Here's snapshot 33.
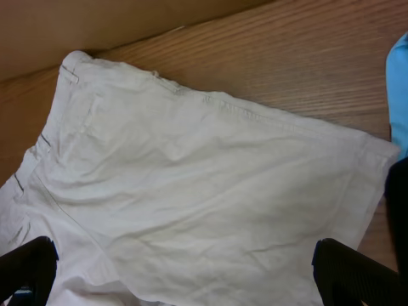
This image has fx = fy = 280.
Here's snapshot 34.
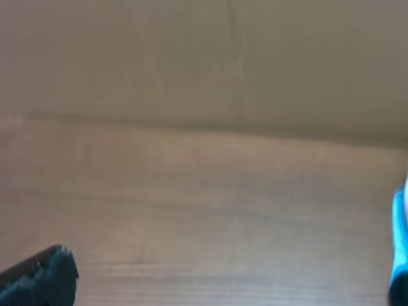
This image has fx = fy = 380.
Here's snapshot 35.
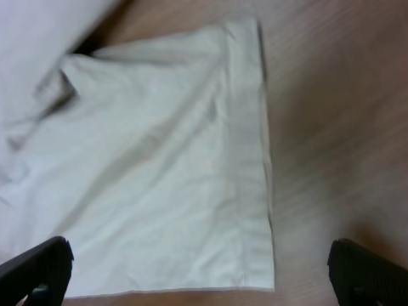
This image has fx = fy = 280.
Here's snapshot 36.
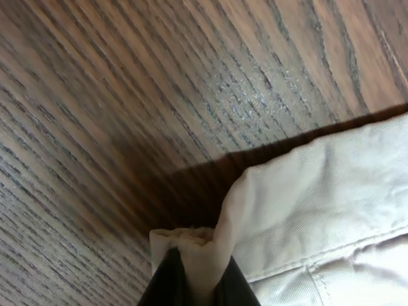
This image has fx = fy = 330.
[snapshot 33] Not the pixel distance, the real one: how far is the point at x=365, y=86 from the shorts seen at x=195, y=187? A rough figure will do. around 25 centimeters
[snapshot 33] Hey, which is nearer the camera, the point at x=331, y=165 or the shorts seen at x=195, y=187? the point at x=331, y=165
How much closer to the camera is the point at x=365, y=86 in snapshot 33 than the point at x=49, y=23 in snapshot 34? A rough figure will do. 26 centimeters
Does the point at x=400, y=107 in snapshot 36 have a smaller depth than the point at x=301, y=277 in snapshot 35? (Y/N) Y
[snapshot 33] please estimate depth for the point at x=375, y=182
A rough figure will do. around 33 centimeters
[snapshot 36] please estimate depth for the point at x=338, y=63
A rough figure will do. around 10 centimeters
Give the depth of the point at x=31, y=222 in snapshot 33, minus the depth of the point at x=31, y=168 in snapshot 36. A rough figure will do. 42 centimeters
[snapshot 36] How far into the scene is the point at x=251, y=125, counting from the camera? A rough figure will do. around 10 centimeters
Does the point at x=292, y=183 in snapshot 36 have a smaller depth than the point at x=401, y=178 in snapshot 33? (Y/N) Y
